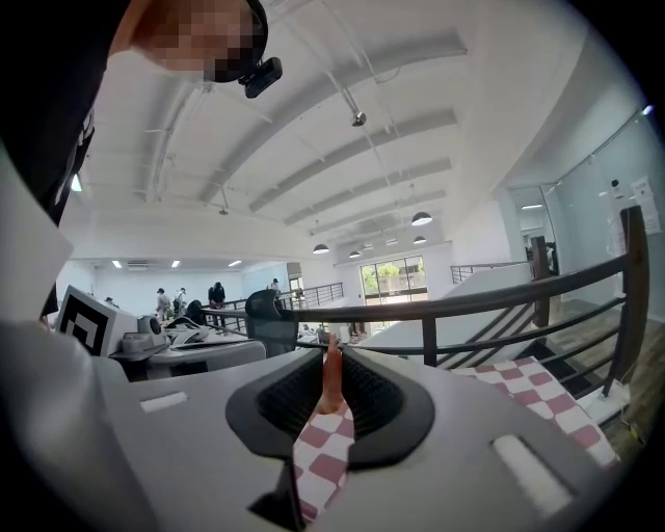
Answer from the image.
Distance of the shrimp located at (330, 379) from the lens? Looks like 0.10 m.
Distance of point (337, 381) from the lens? Looks like 0.10 m.
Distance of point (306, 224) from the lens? Looks like 5.75 m.
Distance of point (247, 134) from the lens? Looks like 1.89 m.
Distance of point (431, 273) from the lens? Looks like 5.22 m.
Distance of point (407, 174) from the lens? Looks like 3.53 m.
